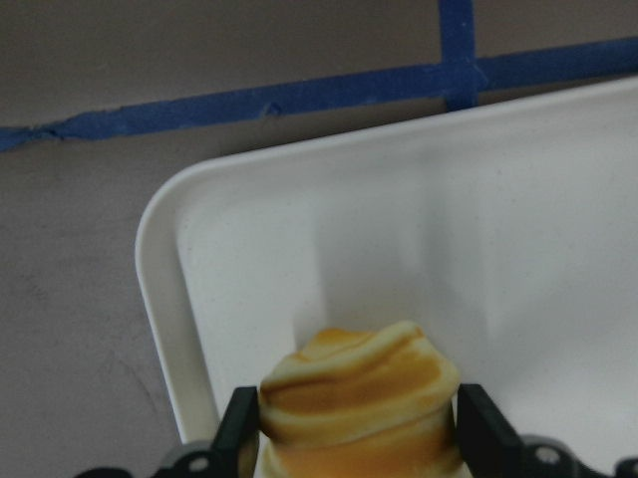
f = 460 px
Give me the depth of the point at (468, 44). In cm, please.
14.0 centimetres
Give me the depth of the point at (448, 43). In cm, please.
14.1 centimetres
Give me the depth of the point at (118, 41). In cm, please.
15.4 centimetres
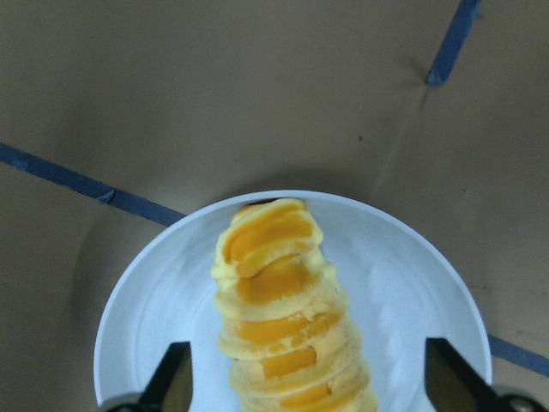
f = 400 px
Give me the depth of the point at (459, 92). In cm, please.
19.9 centimetres
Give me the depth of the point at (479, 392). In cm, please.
11.0 centimetres
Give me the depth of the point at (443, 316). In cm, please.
20.2 centimetres
